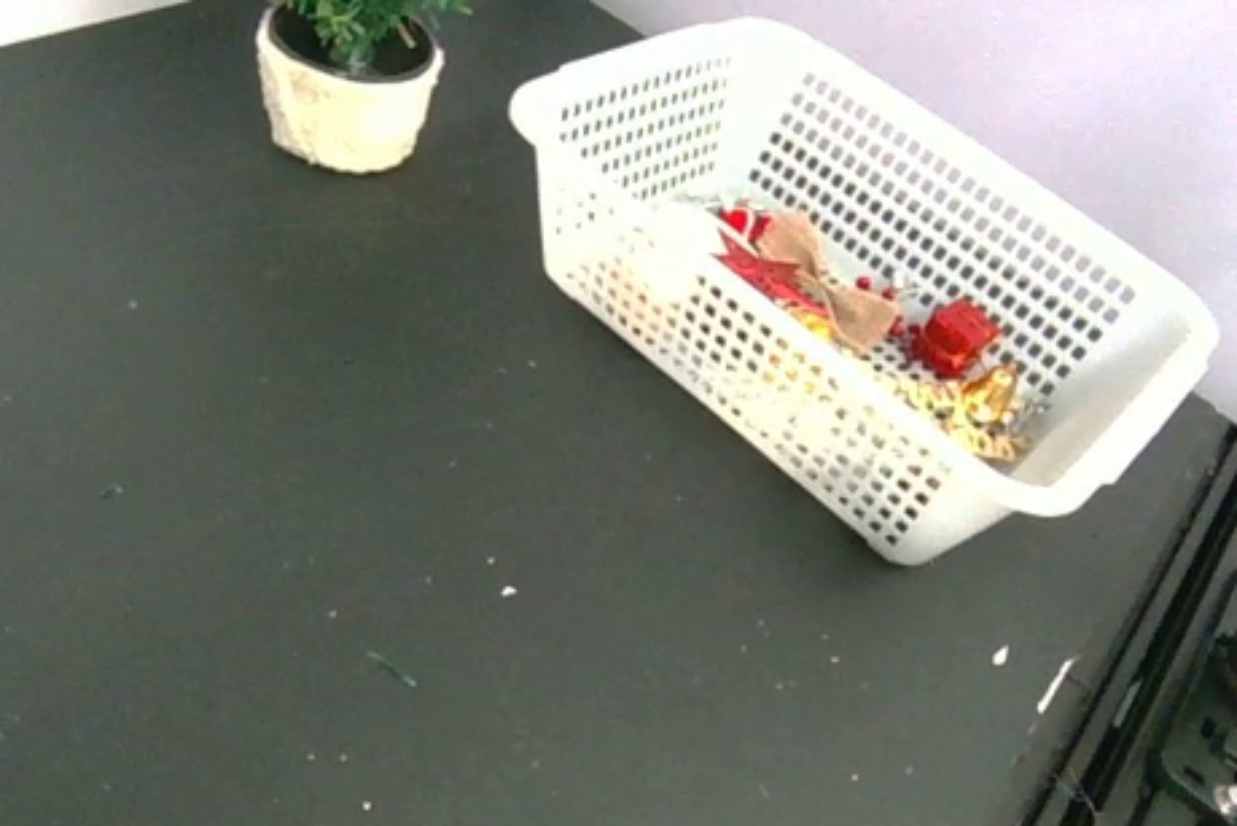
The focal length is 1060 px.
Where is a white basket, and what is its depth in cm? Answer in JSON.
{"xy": [730, 108], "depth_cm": 69.7}
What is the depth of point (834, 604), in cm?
52.6
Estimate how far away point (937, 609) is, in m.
0.542
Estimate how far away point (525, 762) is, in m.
0.430
